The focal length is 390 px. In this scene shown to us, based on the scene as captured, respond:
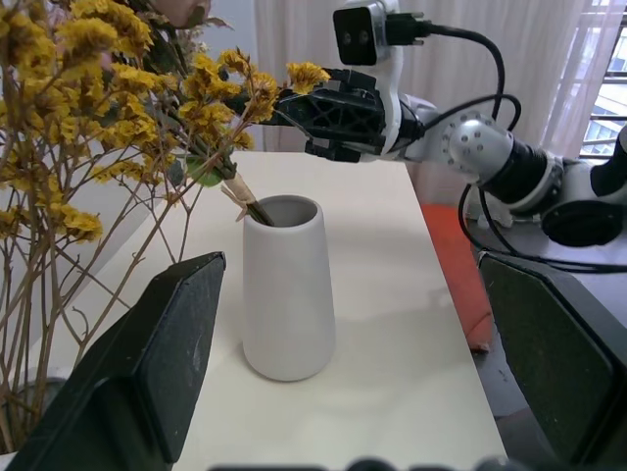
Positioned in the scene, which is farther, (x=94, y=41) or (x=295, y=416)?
(x=295, y=416)

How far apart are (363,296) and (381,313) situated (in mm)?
30

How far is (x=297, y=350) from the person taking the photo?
31.1 centimetres

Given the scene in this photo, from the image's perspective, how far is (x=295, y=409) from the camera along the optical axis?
0.303 meters

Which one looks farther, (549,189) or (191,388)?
(549,189)

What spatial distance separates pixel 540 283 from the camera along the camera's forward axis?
0.077m

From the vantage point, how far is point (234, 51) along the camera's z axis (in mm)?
198

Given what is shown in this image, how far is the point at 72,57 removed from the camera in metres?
0.138

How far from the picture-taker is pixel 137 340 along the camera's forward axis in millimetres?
63

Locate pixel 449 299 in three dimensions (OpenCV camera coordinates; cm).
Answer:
(14.2, 6.5, 40.1)

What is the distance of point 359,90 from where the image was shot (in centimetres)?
29.2

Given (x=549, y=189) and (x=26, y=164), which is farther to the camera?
(x=549, y=189)

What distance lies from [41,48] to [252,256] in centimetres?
17.8

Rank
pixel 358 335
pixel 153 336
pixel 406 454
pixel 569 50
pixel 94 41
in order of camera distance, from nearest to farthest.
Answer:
pixel 153 336
pixel 94 41
pixel 406 454
pixel 358 335
pixel 569 50

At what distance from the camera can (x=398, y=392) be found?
31.4 centimetres

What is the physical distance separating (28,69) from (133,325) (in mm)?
130

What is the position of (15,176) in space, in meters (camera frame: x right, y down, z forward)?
(-0.132, -0.027, 0.169)

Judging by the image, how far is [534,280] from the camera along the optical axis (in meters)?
0.079

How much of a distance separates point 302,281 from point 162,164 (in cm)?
13.1

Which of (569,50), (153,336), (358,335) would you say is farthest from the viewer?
(569,50)

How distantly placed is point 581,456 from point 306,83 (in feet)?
0.669

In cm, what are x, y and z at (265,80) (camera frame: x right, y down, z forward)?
(-2.5, -8.2, 20.2)

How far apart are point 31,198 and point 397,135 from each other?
0.817 feet
